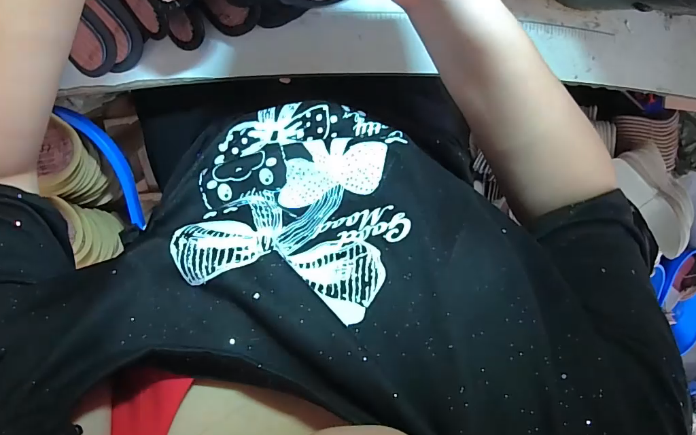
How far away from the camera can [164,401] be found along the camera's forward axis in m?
0.174

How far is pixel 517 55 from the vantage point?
0.718 ft

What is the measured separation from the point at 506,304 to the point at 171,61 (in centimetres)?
37.4

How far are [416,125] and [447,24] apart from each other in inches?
8.59

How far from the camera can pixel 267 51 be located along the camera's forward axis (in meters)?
0.385

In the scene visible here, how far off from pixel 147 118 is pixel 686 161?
5.082 ft

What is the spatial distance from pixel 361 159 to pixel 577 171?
0.159m

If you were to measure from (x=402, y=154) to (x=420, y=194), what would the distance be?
0.139 ft

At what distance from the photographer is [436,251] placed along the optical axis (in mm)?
205

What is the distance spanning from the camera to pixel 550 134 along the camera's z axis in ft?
0.824

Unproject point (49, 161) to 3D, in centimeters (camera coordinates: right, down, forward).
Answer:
(-32.8, -5.8, 37.2)

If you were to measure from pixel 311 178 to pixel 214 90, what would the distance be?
234 mm

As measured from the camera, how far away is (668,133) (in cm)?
75.5

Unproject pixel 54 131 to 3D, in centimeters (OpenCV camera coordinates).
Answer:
(-32.5, -9.3, 37.2)

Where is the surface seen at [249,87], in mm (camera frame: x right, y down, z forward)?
(-106, -143, 433)

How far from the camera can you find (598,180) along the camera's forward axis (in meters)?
0.278

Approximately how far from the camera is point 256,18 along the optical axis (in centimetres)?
35.2

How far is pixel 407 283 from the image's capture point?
0.674ft
